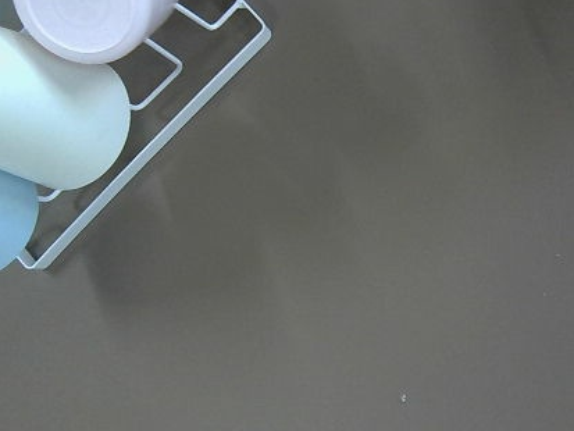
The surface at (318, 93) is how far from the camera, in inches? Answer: 16.4 in
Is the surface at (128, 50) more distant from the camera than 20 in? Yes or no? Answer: no
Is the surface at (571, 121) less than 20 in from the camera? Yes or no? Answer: yes
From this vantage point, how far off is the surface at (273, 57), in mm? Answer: 427 mm
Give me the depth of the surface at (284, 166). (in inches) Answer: 16.5 in
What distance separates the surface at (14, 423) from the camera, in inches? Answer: 17.9 in
